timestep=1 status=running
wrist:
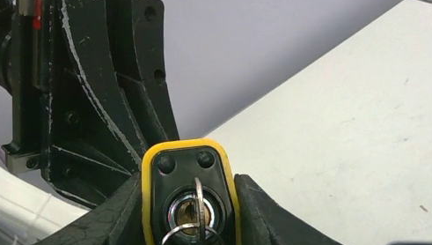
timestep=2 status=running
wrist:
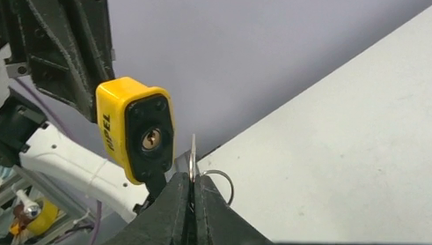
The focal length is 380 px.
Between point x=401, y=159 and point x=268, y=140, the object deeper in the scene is point x=268, y=140.
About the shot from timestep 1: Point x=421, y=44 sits 72.7 centimeters from the camera.
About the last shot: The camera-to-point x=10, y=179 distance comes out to 130.9 centimeters.
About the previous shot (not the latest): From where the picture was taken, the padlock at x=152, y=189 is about 12.8 centimeters away.
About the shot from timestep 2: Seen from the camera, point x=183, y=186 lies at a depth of 12.4 centimeters.
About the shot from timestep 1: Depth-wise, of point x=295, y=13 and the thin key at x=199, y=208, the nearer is the thin key at x=199, y=208.
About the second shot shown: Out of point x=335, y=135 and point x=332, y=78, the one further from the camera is point x=332, y=78.
